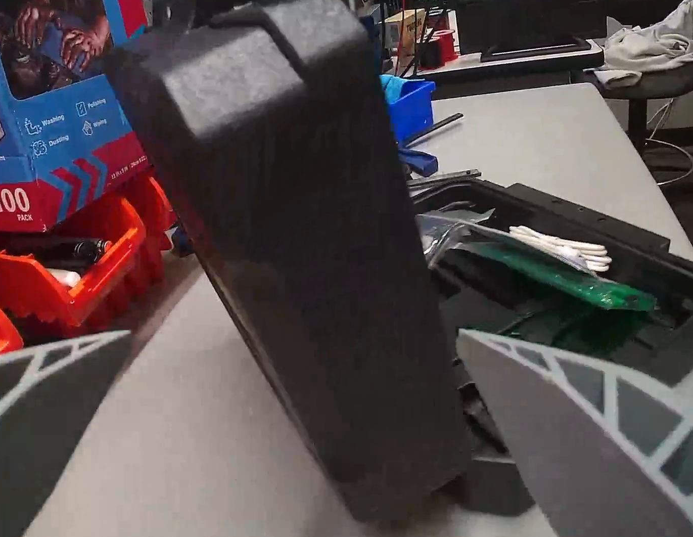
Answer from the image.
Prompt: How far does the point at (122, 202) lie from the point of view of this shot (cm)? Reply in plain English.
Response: The depth of the point at (122, 202) is 38.8 centimetres.

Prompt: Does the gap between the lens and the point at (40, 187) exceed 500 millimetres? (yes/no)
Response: no

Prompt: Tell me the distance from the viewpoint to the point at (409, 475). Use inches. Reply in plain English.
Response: The point at (409, 475) appears at a camera distance of 8.2 inches.

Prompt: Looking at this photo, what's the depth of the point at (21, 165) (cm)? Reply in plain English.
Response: The range from the camera to the point at (21, 165) is 28.9 centimetres.

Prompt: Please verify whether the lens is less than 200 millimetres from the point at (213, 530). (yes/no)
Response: no

